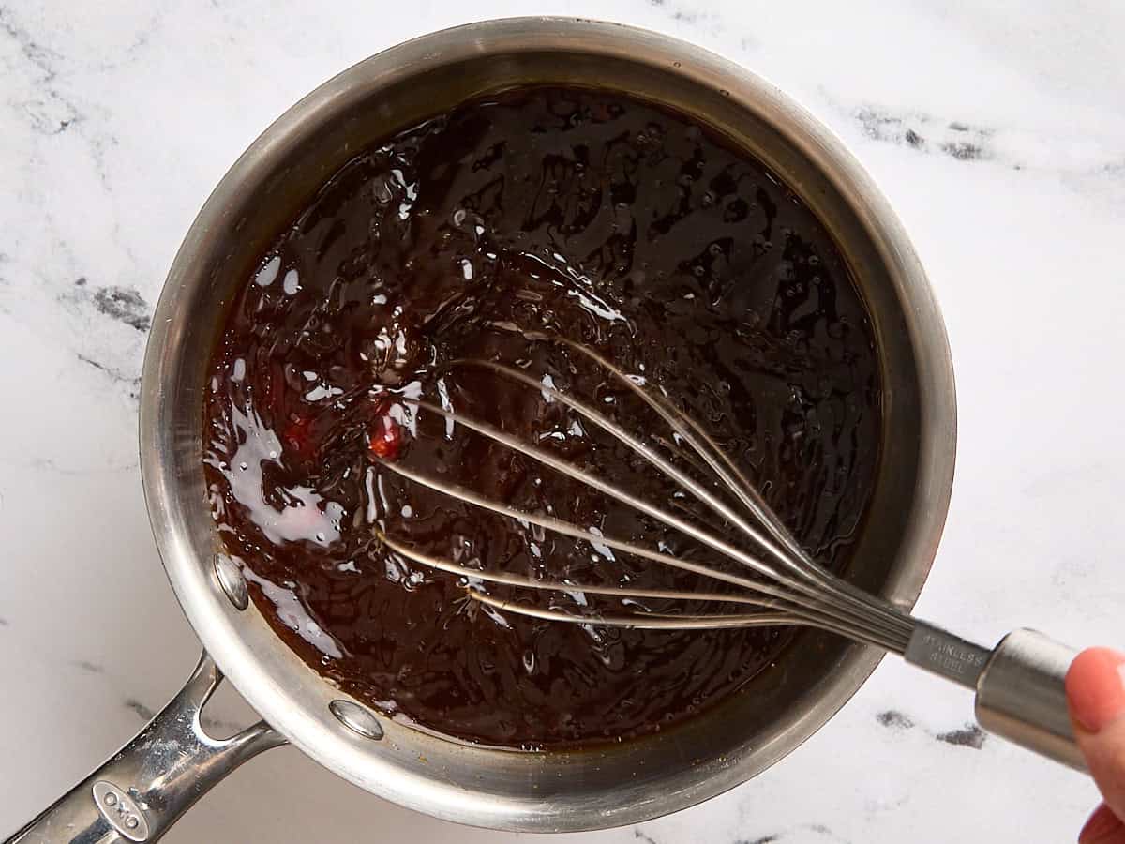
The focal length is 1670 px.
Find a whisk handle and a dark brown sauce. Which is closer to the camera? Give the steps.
Whisk handle: at (1007, 685), depth ≈ 34.0 cm
Dark brown sauce: at (469, 291), depth ≈ 42.0 cm
Comparison: 34.0 < 42.0
Closer: whisk handle
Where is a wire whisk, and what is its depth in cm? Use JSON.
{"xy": [758, 575], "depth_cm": 41.7}
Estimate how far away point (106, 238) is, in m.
0.460
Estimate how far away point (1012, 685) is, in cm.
34.0
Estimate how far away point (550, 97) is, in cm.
41.3
